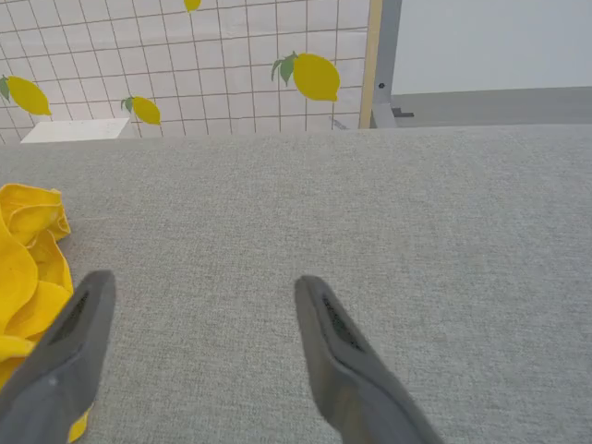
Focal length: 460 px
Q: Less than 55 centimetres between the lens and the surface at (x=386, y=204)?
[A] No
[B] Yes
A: B
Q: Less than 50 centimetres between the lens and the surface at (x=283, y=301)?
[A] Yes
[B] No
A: A
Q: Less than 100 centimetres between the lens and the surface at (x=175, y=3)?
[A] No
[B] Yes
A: B
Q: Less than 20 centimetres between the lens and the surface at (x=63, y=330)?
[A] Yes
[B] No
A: A
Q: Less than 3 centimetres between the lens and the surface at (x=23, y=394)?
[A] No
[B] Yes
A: A
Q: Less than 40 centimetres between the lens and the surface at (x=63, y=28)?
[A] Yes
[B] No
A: B
